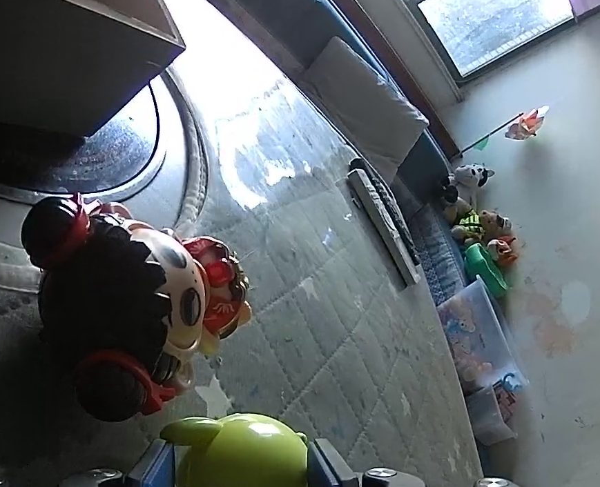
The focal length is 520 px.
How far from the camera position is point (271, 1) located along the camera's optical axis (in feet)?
5.84

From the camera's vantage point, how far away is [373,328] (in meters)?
0.45

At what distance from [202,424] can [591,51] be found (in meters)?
3.15

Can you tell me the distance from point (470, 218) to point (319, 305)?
2127 millimetres

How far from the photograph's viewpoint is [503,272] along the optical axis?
2211mm

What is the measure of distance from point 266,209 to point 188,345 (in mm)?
229

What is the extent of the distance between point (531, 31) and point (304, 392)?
318.5cm

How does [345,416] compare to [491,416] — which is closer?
[345,416]

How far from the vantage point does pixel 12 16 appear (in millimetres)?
144

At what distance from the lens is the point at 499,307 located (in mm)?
2107

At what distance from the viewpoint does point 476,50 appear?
2.85 metres

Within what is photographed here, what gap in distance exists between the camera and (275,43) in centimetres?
187.4

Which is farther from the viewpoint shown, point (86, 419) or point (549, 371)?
point (549, 371)

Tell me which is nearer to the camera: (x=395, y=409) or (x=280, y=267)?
(x=280, y=267)

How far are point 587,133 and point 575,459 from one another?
155.9 centimetres

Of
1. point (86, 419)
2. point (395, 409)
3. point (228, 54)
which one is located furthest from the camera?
point (228, 54)

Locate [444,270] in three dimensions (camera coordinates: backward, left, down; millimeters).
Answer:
(-2168, -624, 104)

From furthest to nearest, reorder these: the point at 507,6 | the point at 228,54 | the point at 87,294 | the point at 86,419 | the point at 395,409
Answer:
the point at 507,6, the point at 228,54, the point at 395,409, the point at 86,419, the point at 87,294

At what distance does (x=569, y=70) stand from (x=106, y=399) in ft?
10.03

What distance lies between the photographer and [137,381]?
0.448 ft

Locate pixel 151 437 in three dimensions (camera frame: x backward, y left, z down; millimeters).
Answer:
(-178, 55, 72)

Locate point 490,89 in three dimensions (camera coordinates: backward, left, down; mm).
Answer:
(-2821, -1132, -939)

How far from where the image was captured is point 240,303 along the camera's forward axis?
20.1cm
